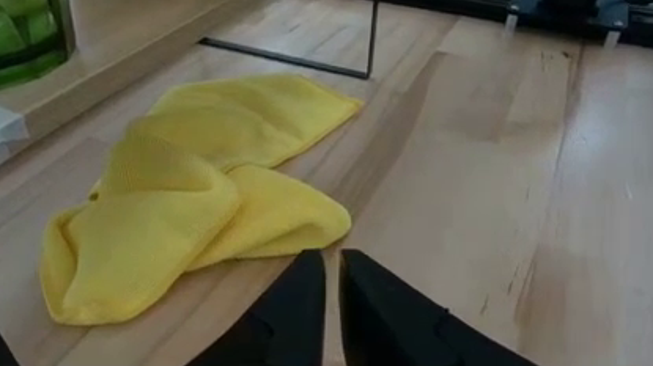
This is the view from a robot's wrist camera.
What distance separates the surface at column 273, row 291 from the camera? 0.082 meters
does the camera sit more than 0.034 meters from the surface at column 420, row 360 yes
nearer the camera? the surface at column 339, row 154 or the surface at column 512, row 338 the surface at column 512, row 338
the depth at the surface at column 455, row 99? 0.486 meters
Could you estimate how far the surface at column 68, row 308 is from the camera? 0.270 meters
